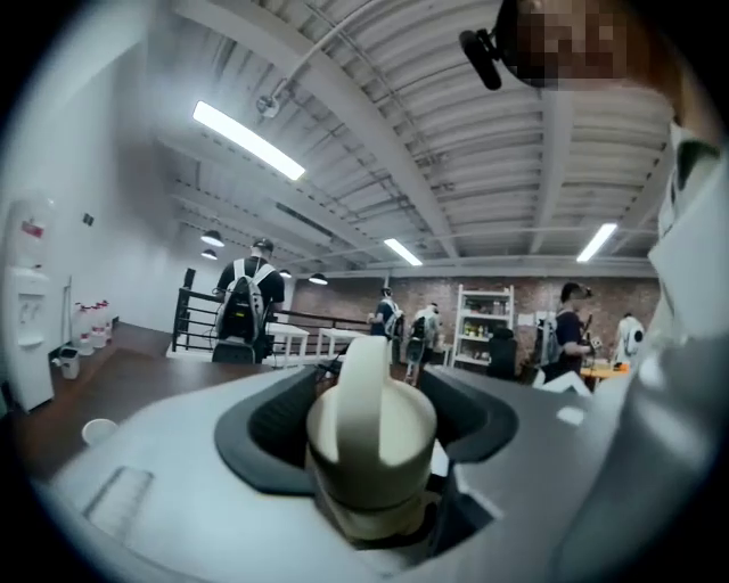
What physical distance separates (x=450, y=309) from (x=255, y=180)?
4.58m

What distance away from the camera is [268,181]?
2.23m

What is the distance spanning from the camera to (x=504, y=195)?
1853 millimetres

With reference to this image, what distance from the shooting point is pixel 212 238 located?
2813mm

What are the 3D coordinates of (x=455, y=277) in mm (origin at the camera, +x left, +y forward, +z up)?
(-2150, 3901, 261)

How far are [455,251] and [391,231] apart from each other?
1.41 metres

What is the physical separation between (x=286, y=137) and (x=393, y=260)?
3700 millimetres

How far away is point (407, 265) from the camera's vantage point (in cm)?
456.0

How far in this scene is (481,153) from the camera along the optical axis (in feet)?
4.55

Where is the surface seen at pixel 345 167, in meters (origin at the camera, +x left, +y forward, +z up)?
(0.282, 2.048, 1.634)

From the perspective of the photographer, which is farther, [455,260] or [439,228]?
[455,260]

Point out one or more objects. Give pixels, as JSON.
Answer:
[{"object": "lid", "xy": [370, 425]}]

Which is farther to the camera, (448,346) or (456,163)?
(448,346)

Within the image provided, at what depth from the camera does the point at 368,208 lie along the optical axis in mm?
2947

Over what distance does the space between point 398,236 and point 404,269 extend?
1.23m

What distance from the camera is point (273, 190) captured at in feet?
7.64

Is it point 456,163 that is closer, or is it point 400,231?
point 456,163

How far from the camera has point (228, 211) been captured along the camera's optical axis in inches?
125.29
